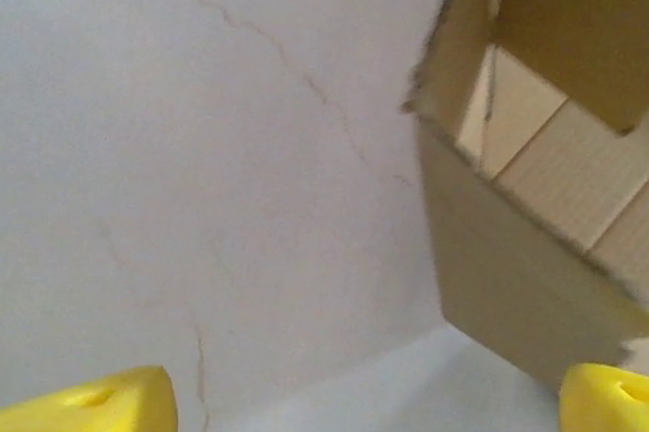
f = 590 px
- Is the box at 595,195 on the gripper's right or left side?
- right
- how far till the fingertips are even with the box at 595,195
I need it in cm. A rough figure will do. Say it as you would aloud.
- fifteen centimetres
